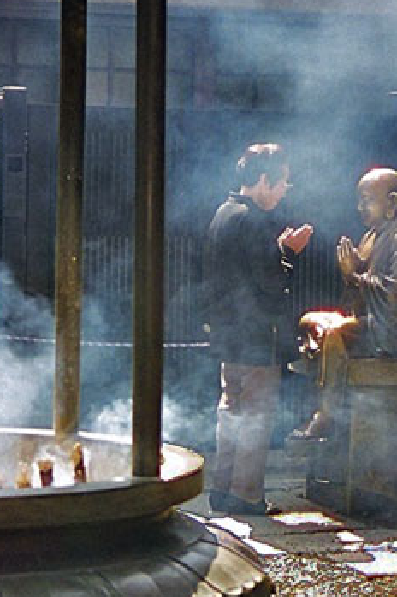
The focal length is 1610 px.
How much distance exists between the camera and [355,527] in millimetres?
8916

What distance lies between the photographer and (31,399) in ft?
34.8

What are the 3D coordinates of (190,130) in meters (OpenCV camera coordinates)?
(-0.06, -1.21, 11.60)

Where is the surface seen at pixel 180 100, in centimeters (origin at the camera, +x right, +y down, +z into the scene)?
(-15, -162, 1312)

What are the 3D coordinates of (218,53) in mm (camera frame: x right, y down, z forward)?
(161, -1999, 13083)

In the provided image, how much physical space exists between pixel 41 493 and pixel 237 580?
1.77 feet

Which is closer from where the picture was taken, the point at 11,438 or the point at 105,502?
the point at 105,502

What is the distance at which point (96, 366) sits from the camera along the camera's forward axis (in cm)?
1087

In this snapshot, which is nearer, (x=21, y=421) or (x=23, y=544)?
(x=23, y=544)

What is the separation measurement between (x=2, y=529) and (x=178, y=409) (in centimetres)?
809

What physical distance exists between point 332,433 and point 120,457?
5.45 m

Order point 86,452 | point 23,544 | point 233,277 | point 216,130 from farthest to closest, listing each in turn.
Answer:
point 216,130 → point 233,277 → point 86,452 → point 23,544

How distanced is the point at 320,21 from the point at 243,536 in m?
5.95

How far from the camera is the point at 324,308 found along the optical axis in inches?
464

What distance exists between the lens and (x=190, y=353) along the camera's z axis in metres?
11.3

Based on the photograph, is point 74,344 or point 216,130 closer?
point 74,344

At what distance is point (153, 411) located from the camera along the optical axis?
352 cm

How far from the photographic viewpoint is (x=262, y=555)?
8.16 metres

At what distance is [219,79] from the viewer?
13.2m

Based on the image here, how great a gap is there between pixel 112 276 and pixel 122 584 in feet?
26.5

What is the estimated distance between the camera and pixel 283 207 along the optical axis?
1187 centimetres

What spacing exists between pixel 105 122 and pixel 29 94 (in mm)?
1510

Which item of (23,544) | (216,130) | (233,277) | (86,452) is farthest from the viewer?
(216,130)
